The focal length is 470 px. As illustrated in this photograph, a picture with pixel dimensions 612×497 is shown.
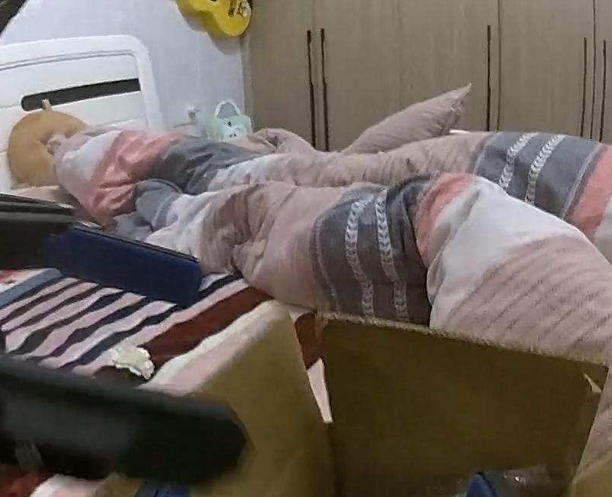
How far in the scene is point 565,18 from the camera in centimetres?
159.2

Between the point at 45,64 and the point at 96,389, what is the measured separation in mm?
1661

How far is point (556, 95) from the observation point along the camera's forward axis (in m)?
1.725

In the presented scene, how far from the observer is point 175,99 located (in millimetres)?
2049

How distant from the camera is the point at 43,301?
74.7 cm

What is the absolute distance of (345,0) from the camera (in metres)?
2.043

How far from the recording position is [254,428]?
0.194 meters

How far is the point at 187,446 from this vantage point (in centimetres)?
7.5

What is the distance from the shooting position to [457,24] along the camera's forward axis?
6.036 ft

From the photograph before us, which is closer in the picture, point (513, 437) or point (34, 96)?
point (513, 437)

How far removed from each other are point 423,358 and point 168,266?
111mm

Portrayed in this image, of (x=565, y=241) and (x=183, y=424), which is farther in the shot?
(x=565, y=241)

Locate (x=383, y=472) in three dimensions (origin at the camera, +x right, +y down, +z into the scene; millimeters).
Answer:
(42, 118, 228)

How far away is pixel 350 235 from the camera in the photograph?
0.547m

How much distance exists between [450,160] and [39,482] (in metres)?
0.646

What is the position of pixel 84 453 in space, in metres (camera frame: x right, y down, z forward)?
(-0.034, 0.029, 0.061)

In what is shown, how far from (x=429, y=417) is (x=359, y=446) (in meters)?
0.050

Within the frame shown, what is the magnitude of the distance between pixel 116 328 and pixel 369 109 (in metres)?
1.814

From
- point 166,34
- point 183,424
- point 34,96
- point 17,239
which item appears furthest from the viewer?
point 166,34

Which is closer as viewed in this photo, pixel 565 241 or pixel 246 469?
pixel 246 469

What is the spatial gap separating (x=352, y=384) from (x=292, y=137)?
96.9cm

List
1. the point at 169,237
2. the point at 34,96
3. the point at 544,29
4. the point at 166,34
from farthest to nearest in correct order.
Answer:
the point at 166,34
the point at 544,29
the point at 34,96
the point at 169,237

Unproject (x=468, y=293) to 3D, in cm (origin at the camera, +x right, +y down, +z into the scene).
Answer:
(13.1, 3.4, 36.4)
